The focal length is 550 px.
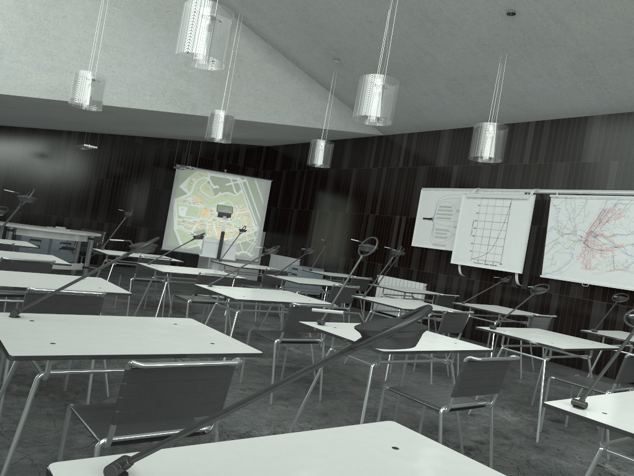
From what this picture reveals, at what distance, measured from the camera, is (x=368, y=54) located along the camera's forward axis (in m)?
7.85

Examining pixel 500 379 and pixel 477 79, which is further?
pixel 477 79

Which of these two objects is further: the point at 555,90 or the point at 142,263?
the point at 555,90

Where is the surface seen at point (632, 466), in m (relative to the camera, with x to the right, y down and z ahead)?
(2.01, 1.45, 3.50)

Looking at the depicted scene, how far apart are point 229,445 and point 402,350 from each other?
1.60m

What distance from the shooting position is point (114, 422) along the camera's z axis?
1.67 metres

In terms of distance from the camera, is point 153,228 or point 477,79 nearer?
point 477,79

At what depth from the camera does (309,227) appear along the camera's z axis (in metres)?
11.6

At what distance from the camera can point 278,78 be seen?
28.9ft

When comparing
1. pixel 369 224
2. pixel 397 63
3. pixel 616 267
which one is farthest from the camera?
pixel 369 224

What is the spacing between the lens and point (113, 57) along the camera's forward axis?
725 cm

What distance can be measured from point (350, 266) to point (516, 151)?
3797mm

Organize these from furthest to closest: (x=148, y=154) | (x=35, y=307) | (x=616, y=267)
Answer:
(x=148, y=154) > (x=616, y=267) > (x=35, y=307)

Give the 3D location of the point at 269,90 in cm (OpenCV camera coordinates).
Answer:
(-75, -233, 871)

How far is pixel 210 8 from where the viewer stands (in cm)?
372

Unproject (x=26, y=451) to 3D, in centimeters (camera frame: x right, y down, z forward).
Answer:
(-132, 97, 249)

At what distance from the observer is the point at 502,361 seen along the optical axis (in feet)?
9.02

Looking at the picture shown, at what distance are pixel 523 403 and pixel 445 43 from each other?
4.46m

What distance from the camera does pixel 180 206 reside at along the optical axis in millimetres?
11400

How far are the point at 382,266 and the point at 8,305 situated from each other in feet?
19.6

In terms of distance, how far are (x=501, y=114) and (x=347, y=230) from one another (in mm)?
3774

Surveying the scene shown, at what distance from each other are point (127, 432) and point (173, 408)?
197mm

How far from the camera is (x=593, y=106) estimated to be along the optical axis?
7003 mm
